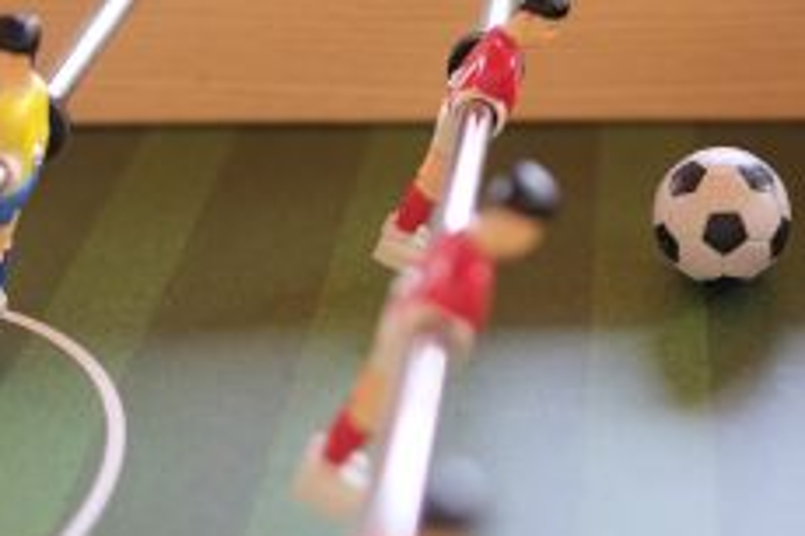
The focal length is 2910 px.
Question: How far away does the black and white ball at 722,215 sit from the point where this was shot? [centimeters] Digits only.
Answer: 62.8

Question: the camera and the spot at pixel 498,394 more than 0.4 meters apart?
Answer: Yes.

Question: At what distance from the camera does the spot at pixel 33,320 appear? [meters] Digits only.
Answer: 0.630

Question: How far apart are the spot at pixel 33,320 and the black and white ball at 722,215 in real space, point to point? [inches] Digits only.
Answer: 5.9

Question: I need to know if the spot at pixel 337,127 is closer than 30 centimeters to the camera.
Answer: No.

